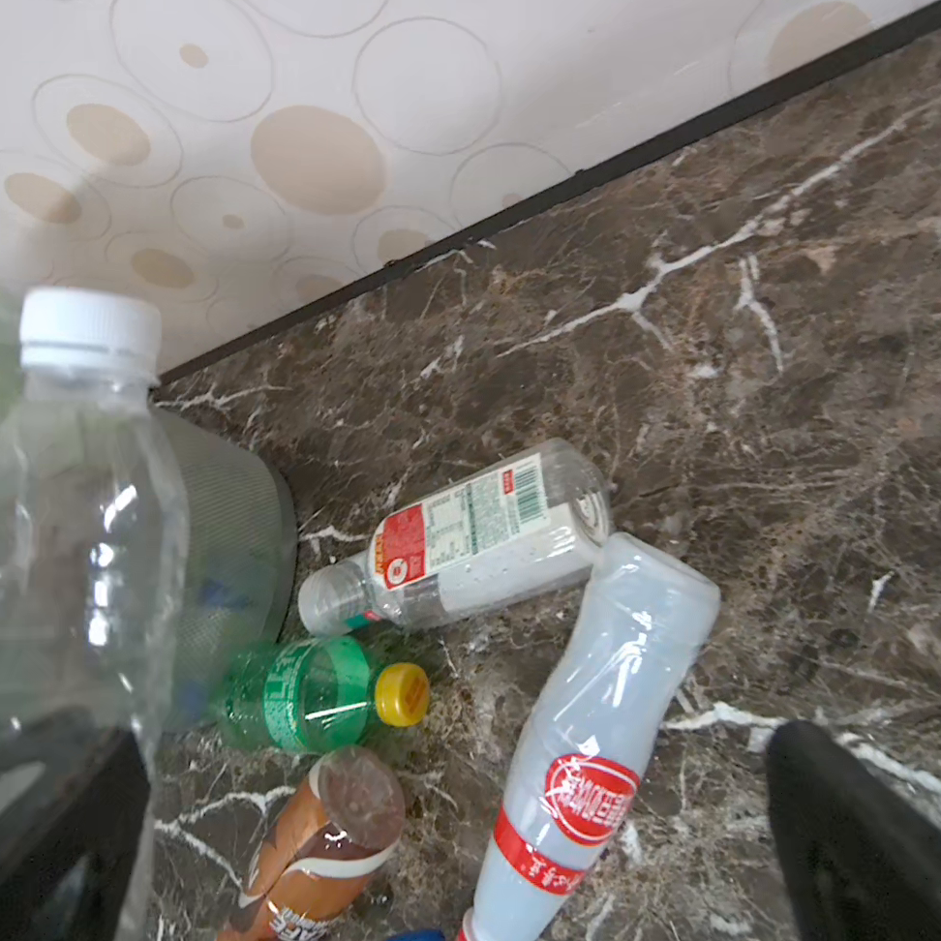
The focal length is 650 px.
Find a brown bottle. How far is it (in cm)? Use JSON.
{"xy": [336, 832], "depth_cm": 32.5}
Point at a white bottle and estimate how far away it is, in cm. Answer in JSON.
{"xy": [652, 601], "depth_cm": 27.2}
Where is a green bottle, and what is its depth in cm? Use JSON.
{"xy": [304, 694], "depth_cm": 37.5}
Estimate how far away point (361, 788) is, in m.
0.350
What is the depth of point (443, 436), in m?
0.459
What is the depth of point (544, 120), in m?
0.469
